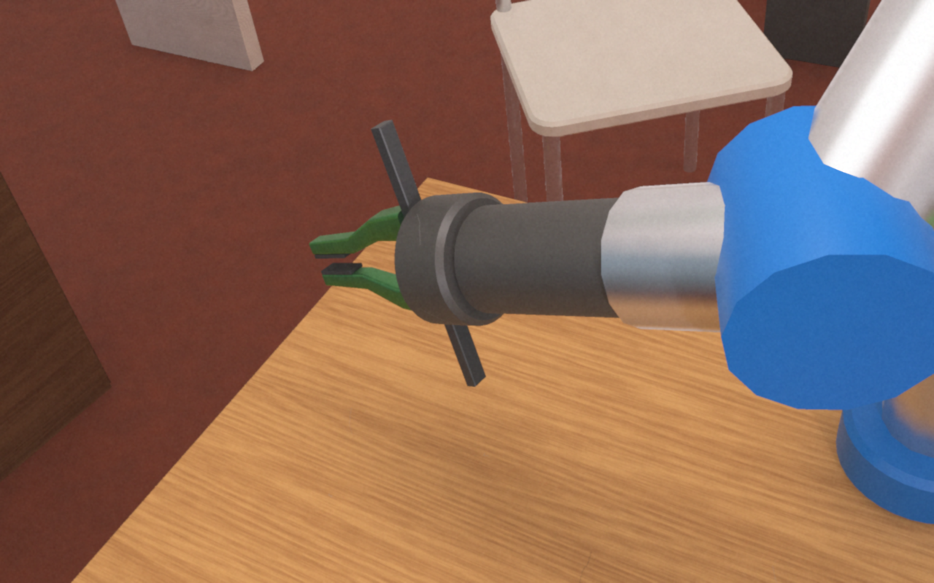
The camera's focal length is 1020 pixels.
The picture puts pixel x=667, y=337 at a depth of 0.656m.
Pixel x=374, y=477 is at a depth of 0.599m.
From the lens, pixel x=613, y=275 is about 0.364m away.
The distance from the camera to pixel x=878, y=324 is 0.308m.
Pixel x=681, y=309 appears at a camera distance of 0.354m.
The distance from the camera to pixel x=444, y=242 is 0.419m.
